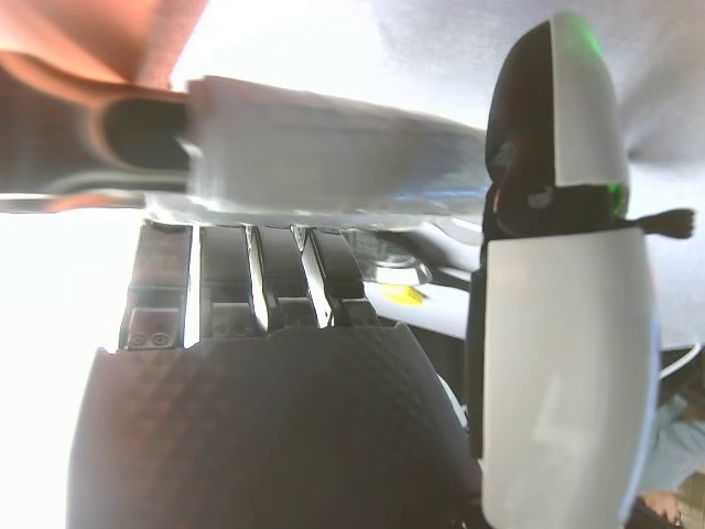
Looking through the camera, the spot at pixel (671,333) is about 14 inches away.
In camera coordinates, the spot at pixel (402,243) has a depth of 13 inches.
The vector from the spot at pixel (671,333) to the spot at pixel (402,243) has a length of 12 inches.
